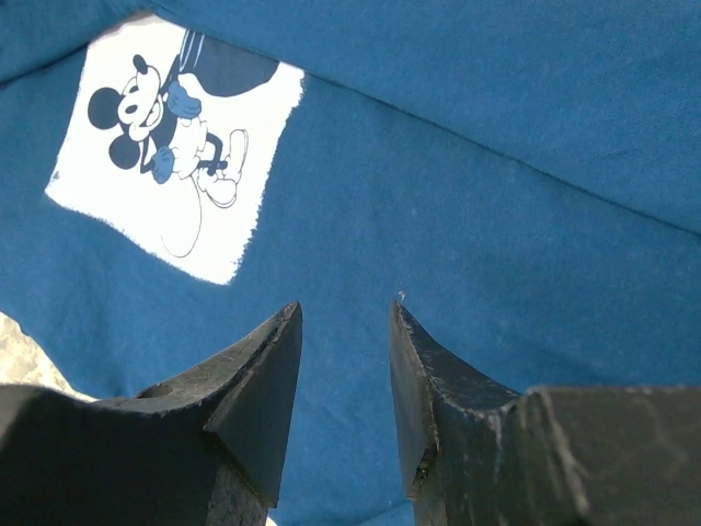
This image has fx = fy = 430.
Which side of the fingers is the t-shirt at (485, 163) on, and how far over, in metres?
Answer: Maybe 0.064 metres to the right.
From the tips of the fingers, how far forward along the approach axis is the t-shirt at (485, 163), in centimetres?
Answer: 8.4 centimetres along the approach axis.
